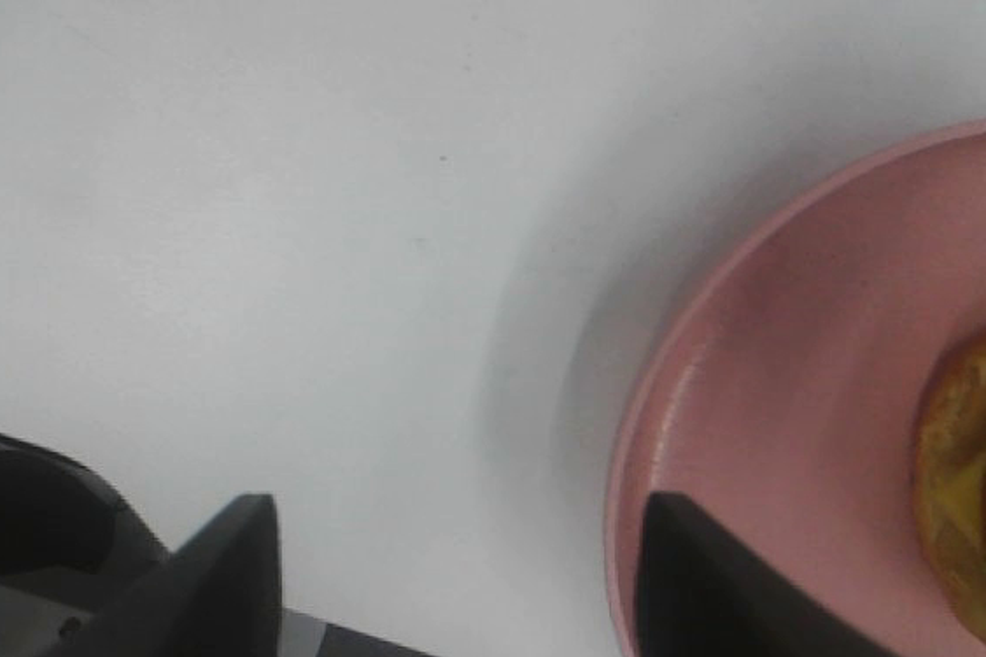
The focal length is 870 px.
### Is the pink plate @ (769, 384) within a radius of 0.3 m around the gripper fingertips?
yes

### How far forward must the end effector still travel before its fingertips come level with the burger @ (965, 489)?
11.1 cm

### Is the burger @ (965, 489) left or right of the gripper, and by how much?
14.6 cm to the right

